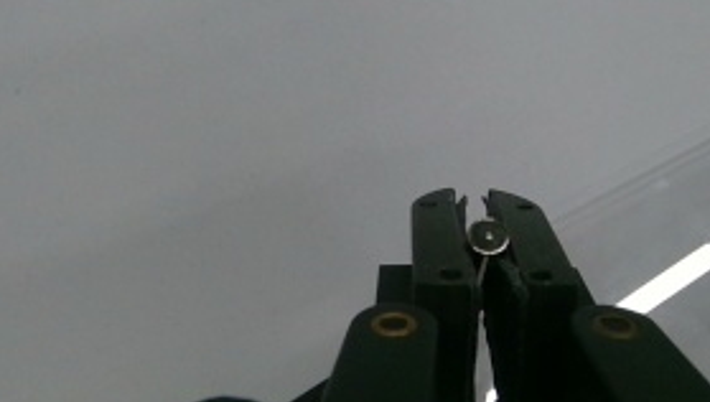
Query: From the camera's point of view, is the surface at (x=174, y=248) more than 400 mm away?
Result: No
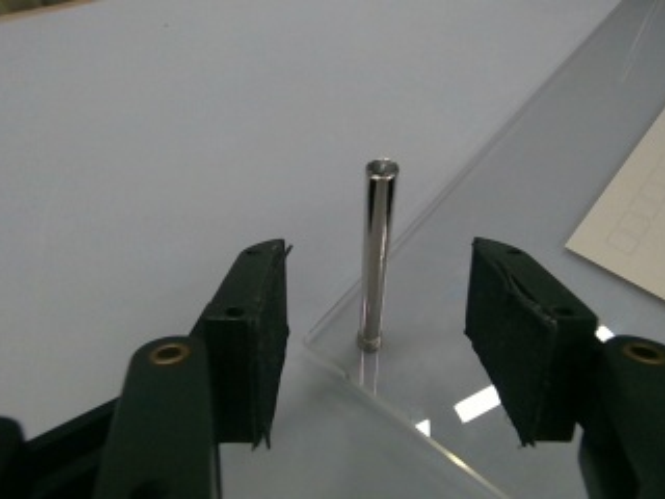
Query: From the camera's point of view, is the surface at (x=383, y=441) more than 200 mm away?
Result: No
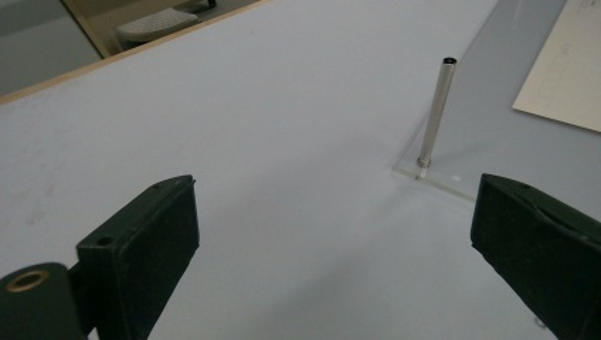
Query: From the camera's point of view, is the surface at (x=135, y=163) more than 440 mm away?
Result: No
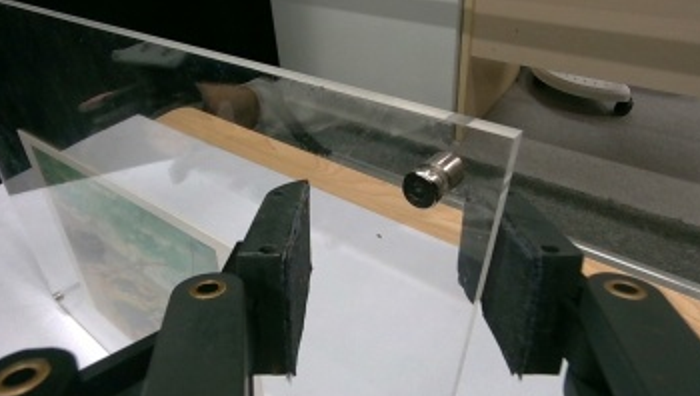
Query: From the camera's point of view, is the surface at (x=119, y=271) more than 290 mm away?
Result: No
